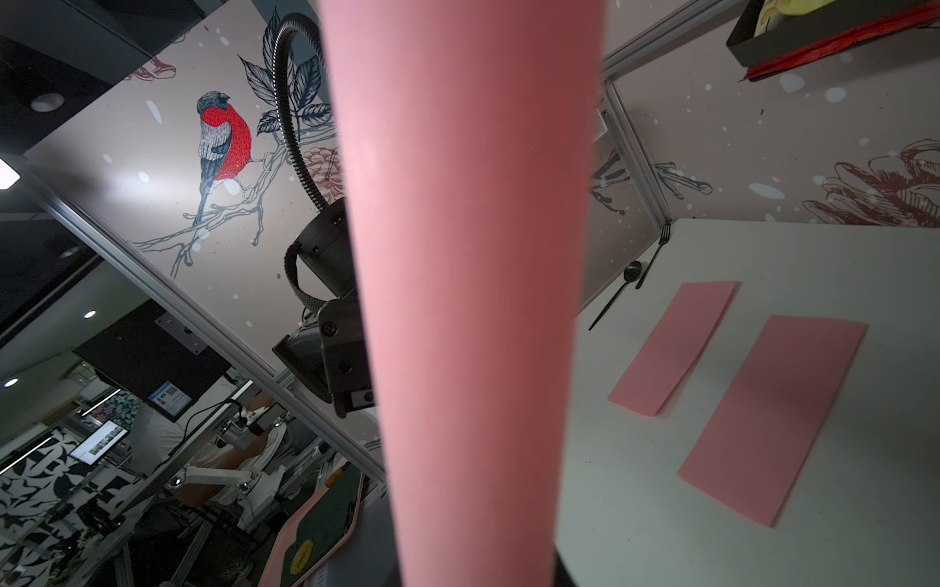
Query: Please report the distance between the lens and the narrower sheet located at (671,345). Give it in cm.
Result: Roughly 61.3cm from the viewpoint.
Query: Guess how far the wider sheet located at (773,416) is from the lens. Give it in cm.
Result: About 43.6cm from the camera.
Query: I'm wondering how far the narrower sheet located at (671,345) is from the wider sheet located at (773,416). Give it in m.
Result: About 0.190m.
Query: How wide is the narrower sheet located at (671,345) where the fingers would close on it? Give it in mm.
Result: 96mm wide.
